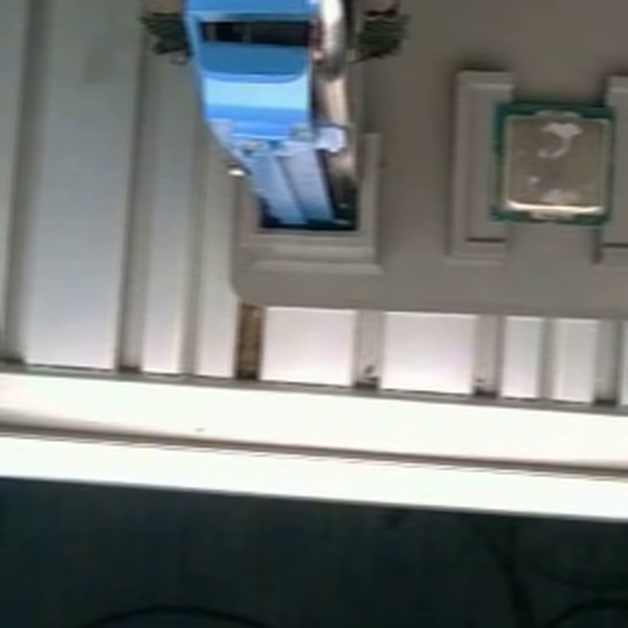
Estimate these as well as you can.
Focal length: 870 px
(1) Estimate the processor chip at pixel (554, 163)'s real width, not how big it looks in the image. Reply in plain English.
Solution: Looks like 3.6 centimetres.
